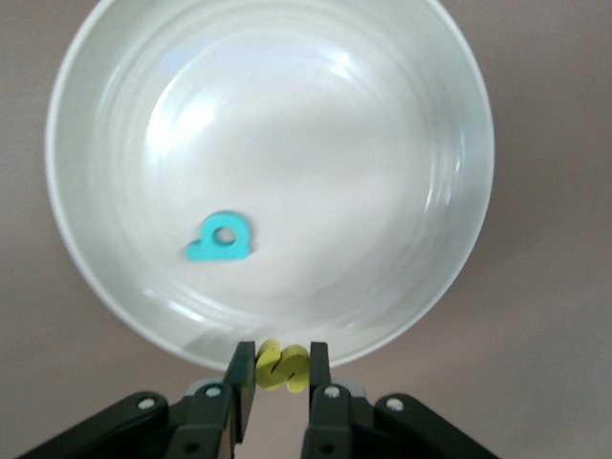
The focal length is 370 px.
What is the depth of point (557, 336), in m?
0.242
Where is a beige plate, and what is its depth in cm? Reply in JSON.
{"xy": [372, 162], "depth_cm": 18.8}
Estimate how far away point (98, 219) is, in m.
0.169
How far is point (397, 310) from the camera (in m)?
0.202
